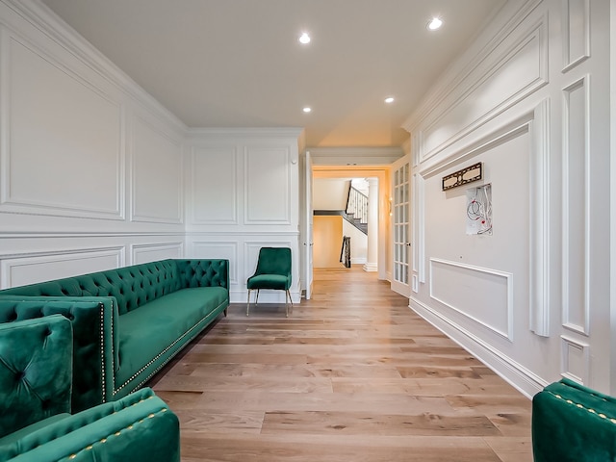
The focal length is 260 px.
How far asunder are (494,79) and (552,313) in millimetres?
1848

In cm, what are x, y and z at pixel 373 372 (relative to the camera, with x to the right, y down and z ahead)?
(55, 117, 217)

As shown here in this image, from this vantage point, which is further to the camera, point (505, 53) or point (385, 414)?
point (505, 53)

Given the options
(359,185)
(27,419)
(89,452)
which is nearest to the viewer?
(89,452)

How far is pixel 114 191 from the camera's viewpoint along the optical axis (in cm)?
267

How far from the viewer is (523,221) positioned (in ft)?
6.23

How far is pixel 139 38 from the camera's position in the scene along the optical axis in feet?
7.36

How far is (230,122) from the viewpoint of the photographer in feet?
13.1

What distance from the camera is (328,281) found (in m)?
6.24

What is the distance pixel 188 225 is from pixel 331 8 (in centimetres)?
353

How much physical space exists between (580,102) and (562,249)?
33.4 inches

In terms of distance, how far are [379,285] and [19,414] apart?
5.44 m

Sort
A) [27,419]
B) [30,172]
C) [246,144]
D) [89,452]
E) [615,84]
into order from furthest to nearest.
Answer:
1. [246,144]
2. [30,172]
3. [615,84]
4. [27,419]
5. [89,452]

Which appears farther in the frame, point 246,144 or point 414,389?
point 246,144

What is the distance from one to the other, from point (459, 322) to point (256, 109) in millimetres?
3545

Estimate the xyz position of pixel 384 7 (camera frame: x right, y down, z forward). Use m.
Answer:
(0.56, -1.64, 1.92)

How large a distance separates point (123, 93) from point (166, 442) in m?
3.41

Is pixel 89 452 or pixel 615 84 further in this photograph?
pixel 615 84

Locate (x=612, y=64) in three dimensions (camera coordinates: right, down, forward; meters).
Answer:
(1.55, -0.84, 1.33)

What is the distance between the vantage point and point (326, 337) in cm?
289

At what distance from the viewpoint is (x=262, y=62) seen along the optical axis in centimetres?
255

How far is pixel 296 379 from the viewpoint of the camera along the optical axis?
206cm

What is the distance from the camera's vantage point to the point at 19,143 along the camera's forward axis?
181cm
